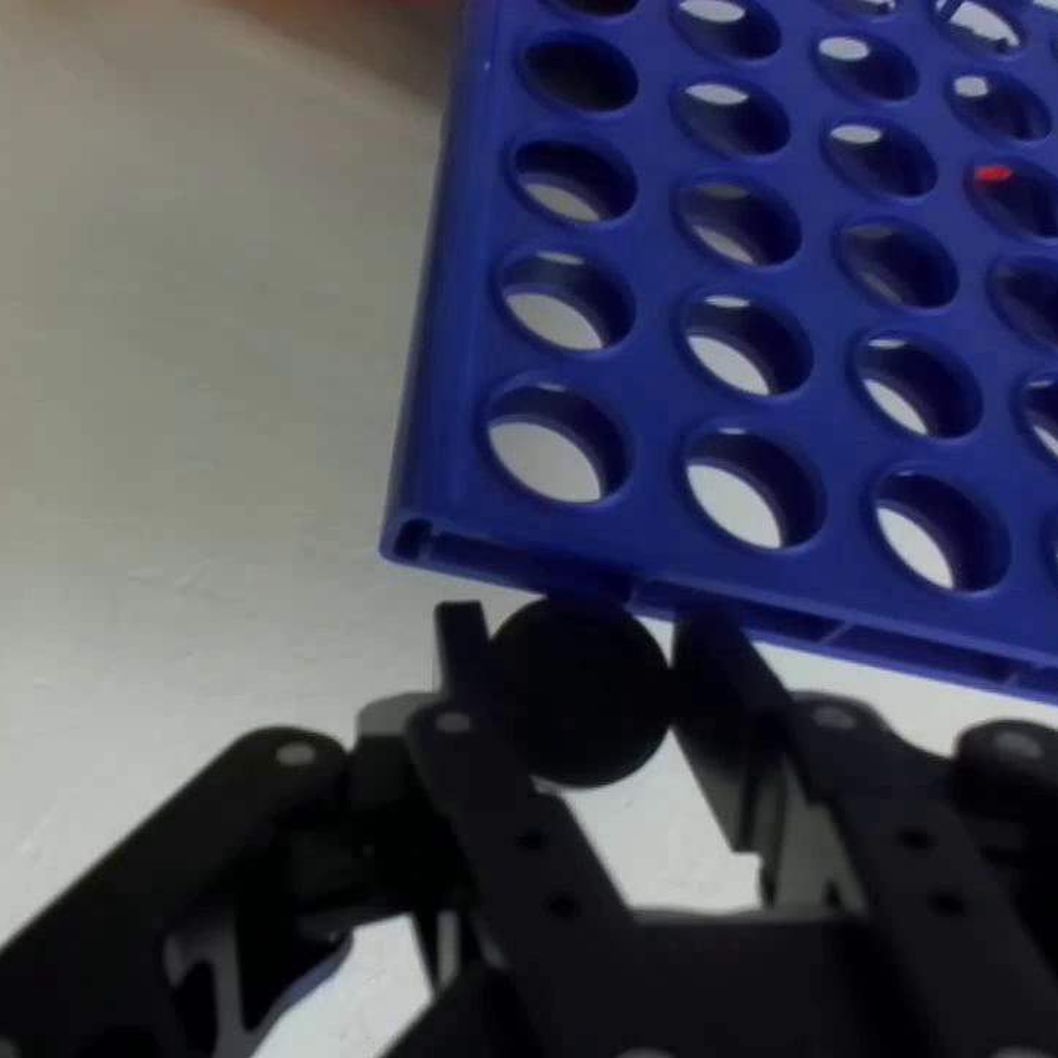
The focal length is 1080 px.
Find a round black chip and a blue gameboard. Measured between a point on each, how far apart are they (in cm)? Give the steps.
Round black chip: pixel (584, 700), depth ≈ 16.9 cm
Blue gameboard: pixel (656, 465), depth ≈ 17.5 cm
Offset in the image plane ≈ 3.9 cm
Depth offset = 17.5 − 16.9 = 0.6 cm
Straight-line distance = √(offset in the image plane² + depth offset²) = √(3.9² + 0.6²) = 3.9 cm
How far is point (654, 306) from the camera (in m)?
0.190
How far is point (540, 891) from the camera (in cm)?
9.0
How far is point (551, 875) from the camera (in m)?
0.092
